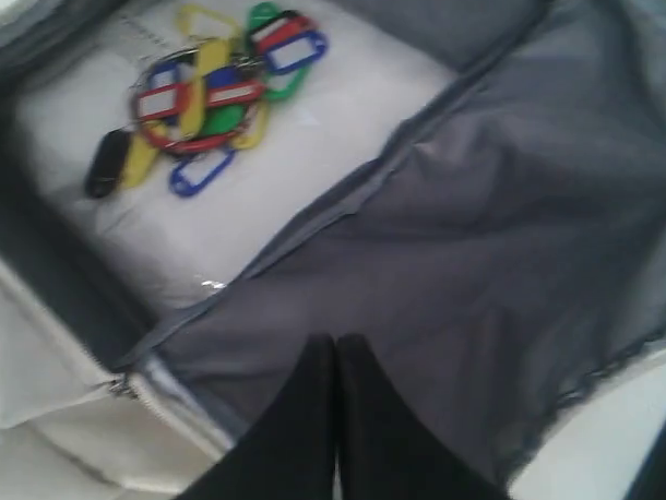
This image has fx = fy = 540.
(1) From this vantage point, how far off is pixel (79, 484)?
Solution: The camera is 9.3 in from pixel (79, 484).
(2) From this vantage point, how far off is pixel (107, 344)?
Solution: The camera is 10.1 in from pixel (107, 344).
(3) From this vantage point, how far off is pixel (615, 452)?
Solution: The camera is 13.9 in from pixel (615, 452).
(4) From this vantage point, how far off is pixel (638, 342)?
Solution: The camera is 14.3 in from pixel (638, 342).
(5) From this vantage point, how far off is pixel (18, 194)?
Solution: The camera is 13.5 in from pixel (18, 194).
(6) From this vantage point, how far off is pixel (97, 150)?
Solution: The camera is 14.5 in from pixel (97, 150).
